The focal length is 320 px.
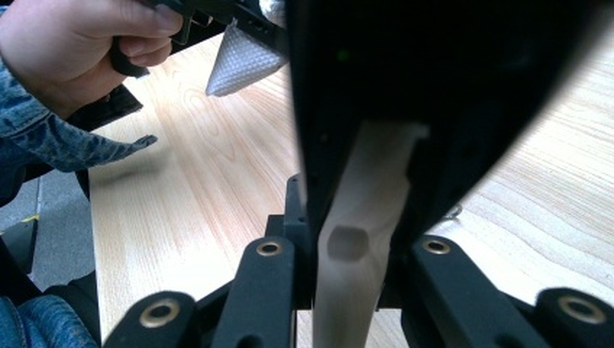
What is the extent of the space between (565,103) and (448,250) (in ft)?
0.801

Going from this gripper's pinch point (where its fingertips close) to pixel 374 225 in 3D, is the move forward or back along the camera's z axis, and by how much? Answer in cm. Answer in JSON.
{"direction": "back", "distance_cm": 5.3}

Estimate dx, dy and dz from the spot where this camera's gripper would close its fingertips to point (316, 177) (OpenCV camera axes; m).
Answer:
(-0.007, -0.008, -0.059)

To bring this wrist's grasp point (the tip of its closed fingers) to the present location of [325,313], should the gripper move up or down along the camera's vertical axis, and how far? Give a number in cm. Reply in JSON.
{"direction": "down", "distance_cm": 2.5}

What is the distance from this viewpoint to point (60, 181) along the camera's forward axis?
152.1 cm

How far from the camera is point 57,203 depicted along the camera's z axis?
140.2cm

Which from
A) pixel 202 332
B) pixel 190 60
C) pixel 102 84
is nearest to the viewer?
pixel 202 332

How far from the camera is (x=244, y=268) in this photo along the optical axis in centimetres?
6.6

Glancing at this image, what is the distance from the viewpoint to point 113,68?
0.738 ft

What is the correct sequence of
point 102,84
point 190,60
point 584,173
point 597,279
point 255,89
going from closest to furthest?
point 597,279 < point 584,173 < point 102,84 < point 255,89 < point 190,60

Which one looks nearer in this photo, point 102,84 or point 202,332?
point 202,332

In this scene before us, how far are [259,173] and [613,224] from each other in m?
0.223

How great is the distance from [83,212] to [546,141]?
1577mm

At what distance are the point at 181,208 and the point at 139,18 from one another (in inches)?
5.28

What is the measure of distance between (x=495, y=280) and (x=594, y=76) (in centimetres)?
21.1

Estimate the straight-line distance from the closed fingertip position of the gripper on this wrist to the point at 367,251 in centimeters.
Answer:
5.0

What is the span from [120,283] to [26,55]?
152mm

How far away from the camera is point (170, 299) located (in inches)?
2.36

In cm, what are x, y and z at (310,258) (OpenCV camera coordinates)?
(0.1, 2.1, 7.7)

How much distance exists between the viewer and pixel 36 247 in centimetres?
123.4

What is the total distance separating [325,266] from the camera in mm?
67

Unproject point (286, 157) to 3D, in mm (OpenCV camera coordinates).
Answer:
(-16, -15, 262)

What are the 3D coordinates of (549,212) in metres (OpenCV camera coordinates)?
(0.141, 0.022, 0.180)

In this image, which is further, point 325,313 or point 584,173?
point 584,173

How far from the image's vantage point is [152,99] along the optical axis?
392 mm

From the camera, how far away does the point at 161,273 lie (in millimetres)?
207

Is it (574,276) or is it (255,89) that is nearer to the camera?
(574,276)
